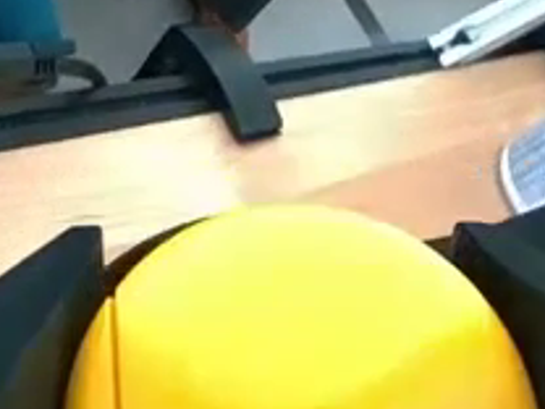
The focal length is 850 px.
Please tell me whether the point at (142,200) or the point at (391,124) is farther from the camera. the point at (391,124)
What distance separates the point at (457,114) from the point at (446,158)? 38 millimetres
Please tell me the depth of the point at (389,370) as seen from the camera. 81 millimetres
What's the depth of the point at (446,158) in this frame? 443 millimetres
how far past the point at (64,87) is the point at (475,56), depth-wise 152 millimetres
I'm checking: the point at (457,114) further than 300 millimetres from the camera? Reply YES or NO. YES
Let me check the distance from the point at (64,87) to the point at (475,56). 252 millimetres
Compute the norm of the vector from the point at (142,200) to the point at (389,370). 244 millimetres
